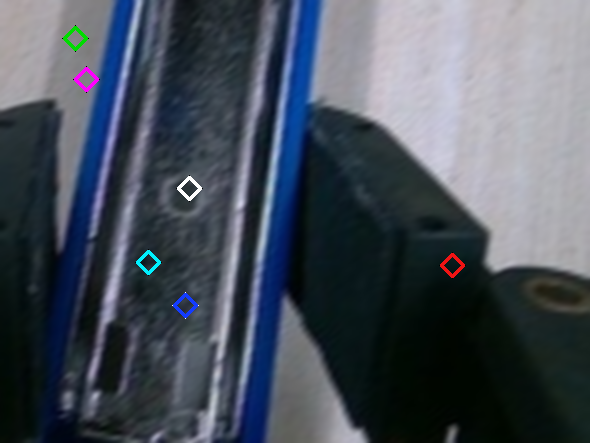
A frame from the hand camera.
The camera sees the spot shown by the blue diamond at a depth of 3.2 inches.
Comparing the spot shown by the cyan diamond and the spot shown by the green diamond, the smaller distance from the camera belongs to the spot shown by the cyan diamond.
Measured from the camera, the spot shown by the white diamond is 3.3 inches away.
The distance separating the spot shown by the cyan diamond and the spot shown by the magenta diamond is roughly 2.2 inches.
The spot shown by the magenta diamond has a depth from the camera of 5.0 inches.
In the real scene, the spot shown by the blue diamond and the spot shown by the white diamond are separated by 0.5 inches, point to point.
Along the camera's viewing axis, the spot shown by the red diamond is 2.9 inches out.
